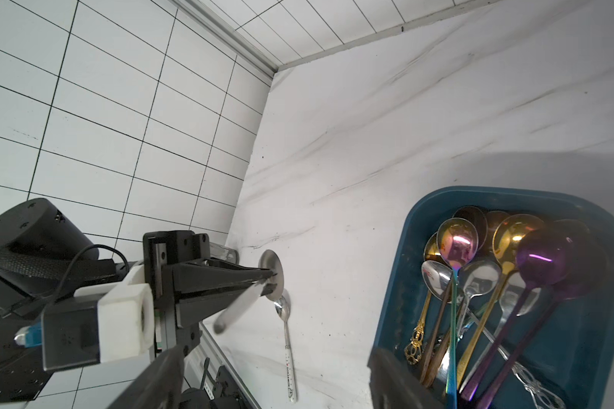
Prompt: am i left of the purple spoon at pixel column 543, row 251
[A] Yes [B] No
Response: [A] Yes

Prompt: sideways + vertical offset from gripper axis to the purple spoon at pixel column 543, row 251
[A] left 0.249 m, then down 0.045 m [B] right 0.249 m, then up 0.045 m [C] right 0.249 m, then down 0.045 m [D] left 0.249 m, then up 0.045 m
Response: [C] right 0.249 m, then down 0.045 m

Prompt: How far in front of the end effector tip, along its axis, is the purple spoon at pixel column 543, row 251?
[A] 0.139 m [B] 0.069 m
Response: [A] 0.139 m

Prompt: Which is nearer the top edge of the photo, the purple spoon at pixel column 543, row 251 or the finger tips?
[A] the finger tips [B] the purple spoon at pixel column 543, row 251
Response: [B] the purple spoon at pixel column 543, row 251

